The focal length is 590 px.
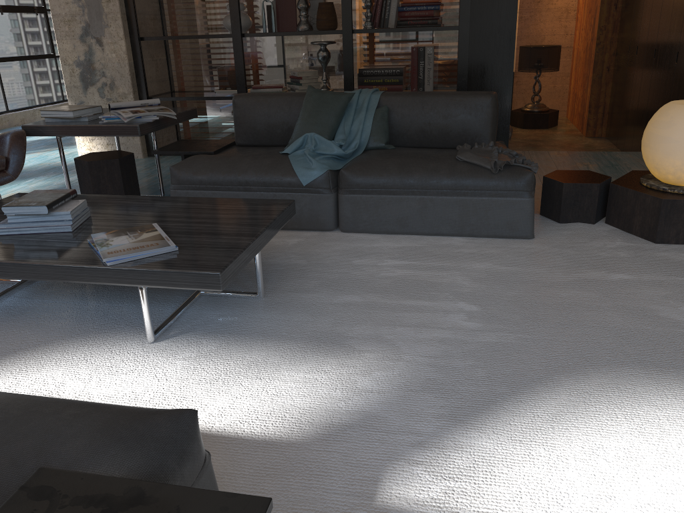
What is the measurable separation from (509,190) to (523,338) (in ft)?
3.66

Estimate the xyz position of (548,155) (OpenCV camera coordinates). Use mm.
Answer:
(1732, -845, 4980)

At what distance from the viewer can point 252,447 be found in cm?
161

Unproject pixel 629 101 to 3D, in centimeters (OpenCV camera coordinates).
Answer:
(336, -181, 692)

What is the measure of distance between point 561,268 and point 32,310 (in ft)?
7.55

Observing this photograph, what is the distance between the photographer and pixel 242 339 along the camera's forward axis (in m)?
2.17

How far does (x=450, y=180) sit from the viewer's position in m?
3.06

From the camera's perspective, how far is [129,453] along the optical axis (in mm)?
1047

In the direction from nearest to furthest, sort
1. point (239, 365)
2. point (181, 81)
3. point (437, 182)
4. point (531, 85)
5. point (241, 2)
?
point (239, 365)
point (437, 182)
point (241, 2)
point (181, 81)
point (531, 85)

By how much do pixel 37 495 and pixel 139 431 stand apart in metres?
0.20

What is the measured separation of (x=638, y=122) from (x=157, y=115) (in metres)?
5.26

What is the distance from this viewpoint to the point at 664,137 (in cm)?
292

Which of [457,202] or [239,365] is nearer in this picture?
[239,365]

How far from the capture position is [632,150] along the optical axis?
6712 millimetres

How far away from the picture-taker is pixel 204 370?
6.53 feet

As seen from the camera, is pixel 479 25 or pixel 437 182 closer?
pixel 437 182

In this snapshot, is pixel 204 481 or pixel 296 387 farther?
pixel 296 387

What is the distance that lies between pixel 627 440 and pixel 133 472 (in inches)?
49.8

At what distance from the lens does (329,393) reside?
1839 millimetres

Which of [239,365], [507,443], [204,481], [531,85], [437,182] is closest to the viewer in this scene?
[204,481]

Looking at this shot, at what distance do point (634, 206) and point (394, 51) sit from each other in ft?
9.76

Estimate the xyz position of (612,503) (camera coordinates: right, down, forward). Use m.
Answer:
(0.63, 0.58, 1.38)

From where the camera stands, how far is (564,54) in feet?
31.4
